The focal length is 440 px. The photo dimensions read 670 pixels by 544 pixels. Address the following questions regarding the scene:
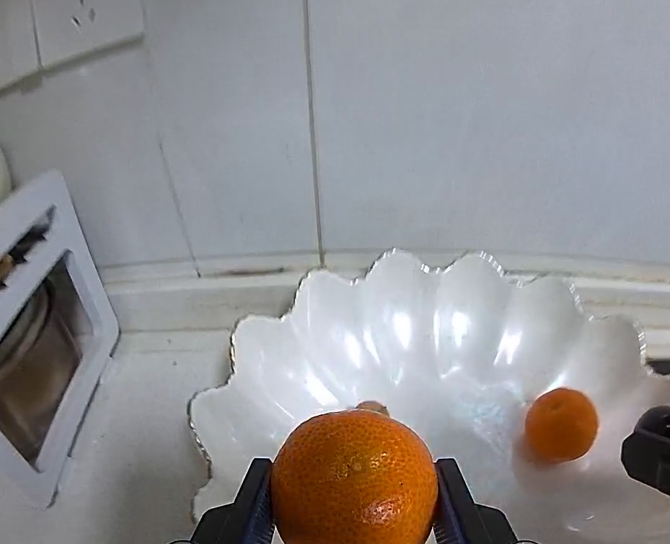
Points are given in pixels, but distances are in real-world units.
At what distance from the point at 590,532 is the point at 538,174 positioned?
0.245 metres

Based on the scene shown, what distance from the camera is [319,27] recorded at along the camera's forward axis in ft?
0.828

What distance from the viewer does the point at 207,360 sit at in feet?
1.115

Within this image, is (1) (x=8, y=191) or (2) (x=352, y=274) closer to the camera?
(1) (x=8, y=191)

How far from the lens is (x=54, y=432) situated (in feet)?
0.823

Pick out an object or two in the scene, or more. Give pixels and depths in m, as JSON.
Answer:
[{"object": "white scalloped bowl", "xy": [431, 327], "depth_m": 0.310}, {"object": "dark round fruit", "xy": [667, 424], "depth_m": 0.126}]

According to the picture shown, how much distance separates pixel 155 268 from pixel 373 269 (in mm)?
186

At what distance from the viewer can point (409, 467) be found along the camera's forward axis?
0.095 metres

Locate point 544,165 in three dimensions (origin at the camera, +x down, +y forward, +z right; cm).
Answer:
(-8.4, 29.5, 15.0)

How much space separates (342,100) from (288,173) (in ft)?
0.214

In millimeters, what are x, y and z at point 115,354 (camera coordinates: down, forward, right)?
(65, 350, -193)

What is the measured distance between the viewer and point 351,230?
335 millimetres

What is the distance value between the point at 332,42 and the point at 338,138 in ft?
0.223

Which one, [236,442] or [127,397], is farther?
[127,397]

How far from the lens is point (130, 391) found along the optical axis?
1.033ft

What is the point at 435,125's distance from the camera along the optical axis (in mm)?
286

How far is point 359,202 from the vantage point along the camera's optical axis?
32.2cm

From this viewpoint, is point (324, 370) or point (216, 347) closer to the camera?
point (324, 370)
